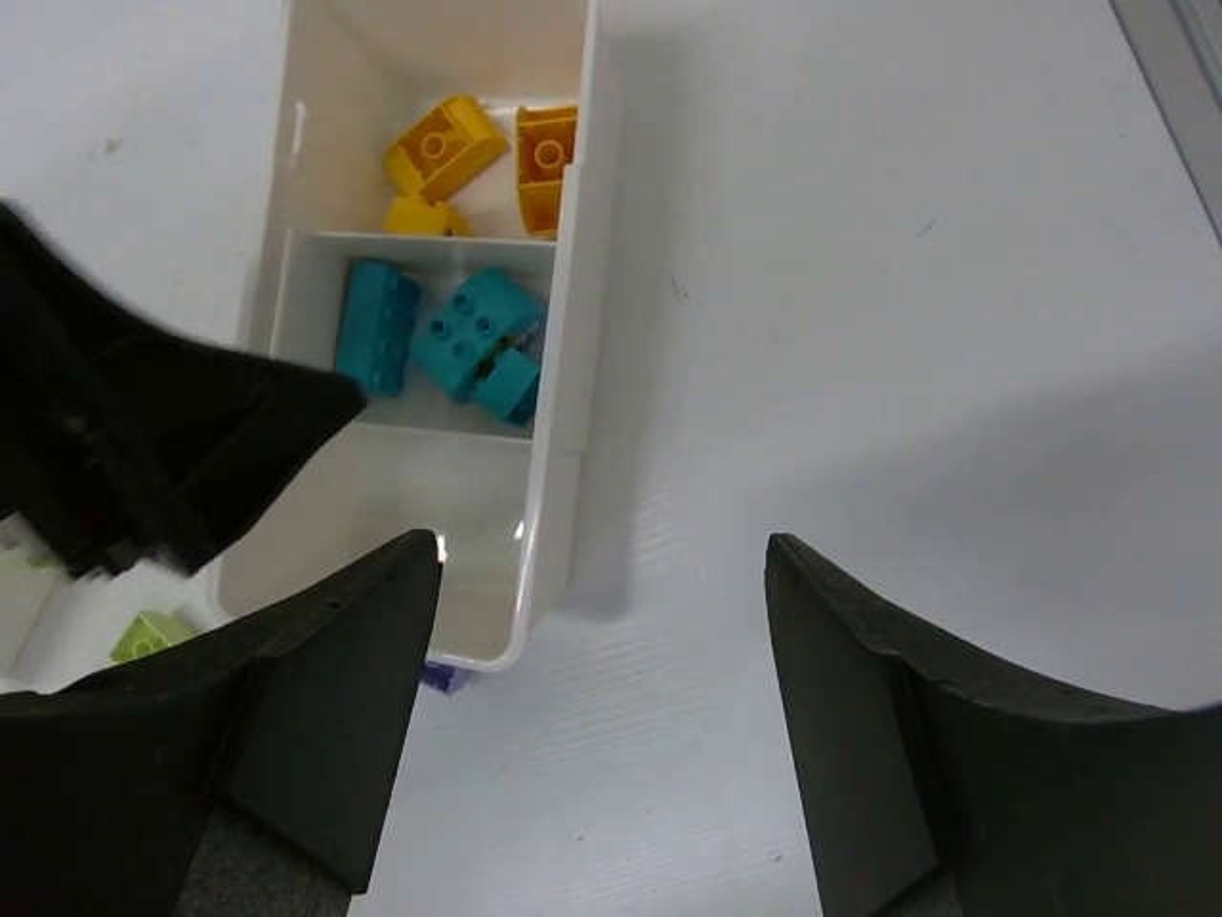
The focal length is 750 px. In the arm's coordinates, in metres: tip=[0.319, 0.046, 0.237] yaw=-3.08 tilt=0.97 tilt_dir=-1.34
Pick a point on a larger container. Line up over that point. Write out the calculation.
Larger container: pixel (430, 463)
Where the gripper would land: (722, 527)
Offset right in the image ≈ -0.150 m
Offset up in the image ≈ 0.031 m
Image right, in the arm's axes = (cos(yaw), sin(yaw)) = (cos(-3.08), sin(-3.08)) = (-0.998, -0.062)
Image up, in the arm's axes = (-sin(yaw), cos(yaw)) = (0.062, -0.998)
Move = offset right × image right + offset up × image up = -0.150 × (-0.998, -0.062) + 0.031 × (0.062, -0.998) = (0.152, -0.022) m
New position = tip + move = (0.319, 0.046) + (0.152, -0.022) = (0.471, 0.024) m
Length of the move = √(0.152² + (-0.022)²) = 0.154 m
Lined up before the move (within 0.02 m)? 0.154 ≥ 0.02, so no
